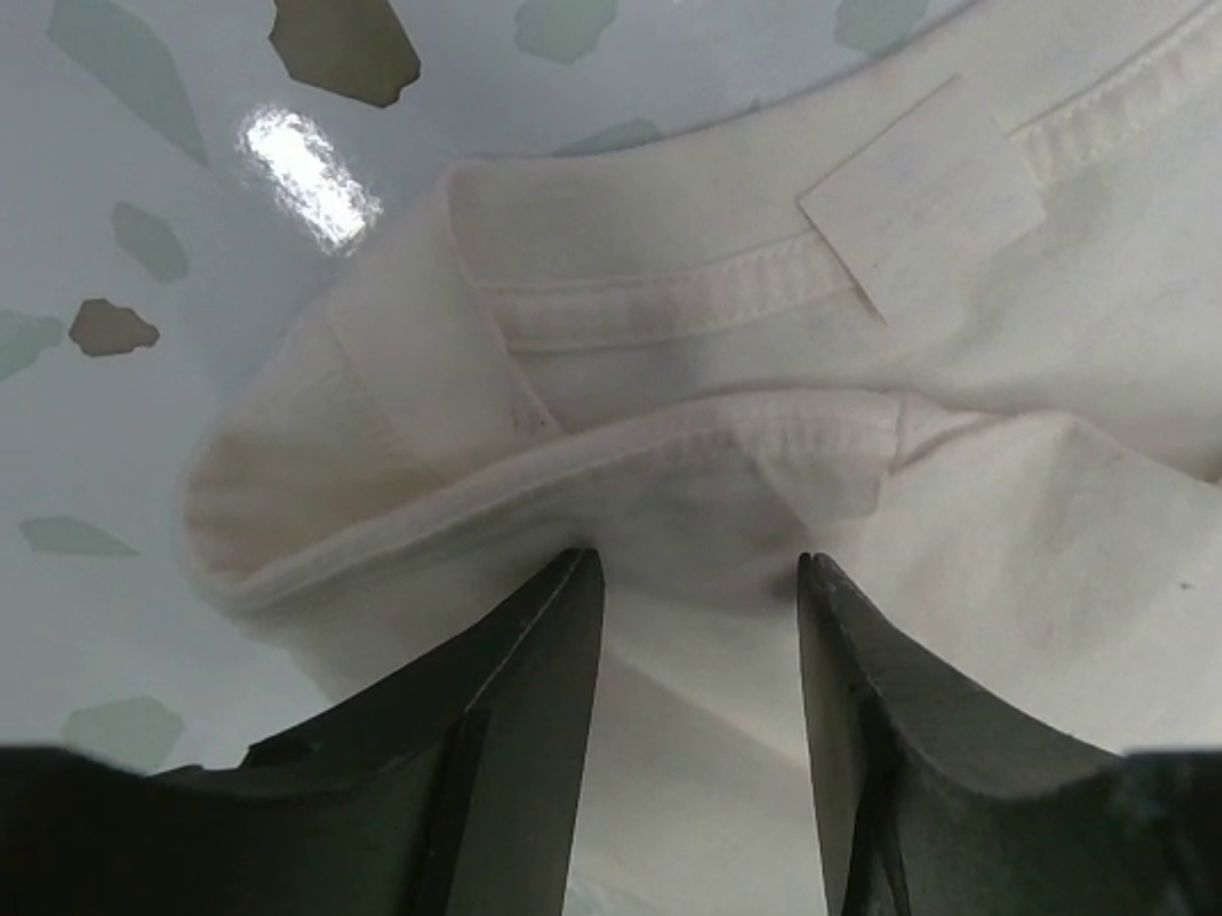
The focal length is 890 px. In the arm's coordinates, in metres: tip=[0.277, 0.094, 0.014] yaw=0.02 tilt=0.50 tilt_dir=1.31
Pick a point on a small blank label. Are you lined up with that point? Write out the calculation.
Small blank label: pixel (921, 188)
Going straight down, the gripper lands at: (693, 556)
Gap right in the image ≈ 0.036 m
Gap up in the image ≈ 0.060 m
Image right, in the arm's axes = (cos(yaw), sin(yaw)) = (cos(0.02), sin(0.02)) = (1.000, 0.020)
Image up, in the arm's axes = (-sin(yaw), cos(yaw)) = (-0.020, 1.000)
Move = gap right × image right + gap up × image up = 0.036 × (1.000, 0.020) + 0.060 × (-0.020, 1.000) = (0.035, 0.061) m
New position = tip + move = (0.277, 0.094) + (0.035, 0.061) = (0.312, 0.155) m
Length of the move = √(0.035² + 0.061²) = 0.070 m
Lined up (within 0.02 m)? 0.070 ≥ 0.02, so no
